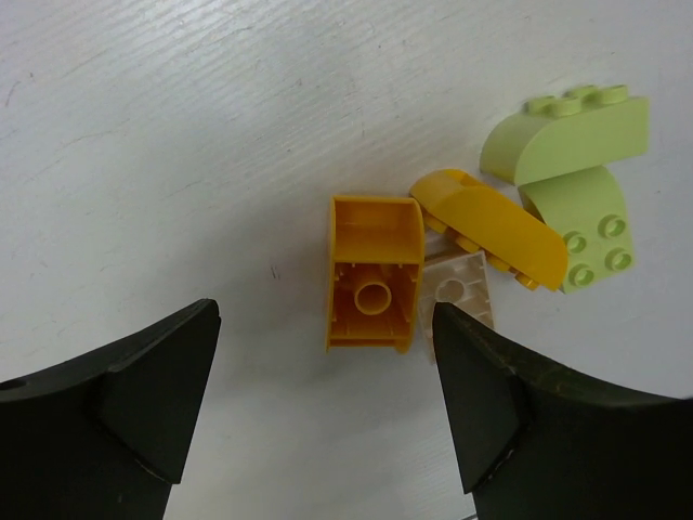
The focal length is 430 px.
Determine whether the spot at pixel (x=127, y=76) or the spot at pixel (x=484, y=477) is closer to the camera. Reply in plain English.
The spot at pixel (x=484, y=477) is closer to the camera.
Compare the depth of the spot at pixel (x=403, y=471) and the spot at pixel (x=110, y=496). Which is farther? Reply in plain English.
I'd go with the spot at pixel (x=403, y=471).
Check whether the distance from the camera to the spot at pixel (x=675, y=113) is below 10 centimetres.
No
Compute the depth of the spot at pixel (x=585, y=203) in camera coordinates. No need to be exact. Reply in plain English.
Looks like 17 centimetres.
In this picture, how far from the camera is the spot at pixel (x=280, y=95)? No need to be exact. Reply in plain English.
About 16 centimetres.
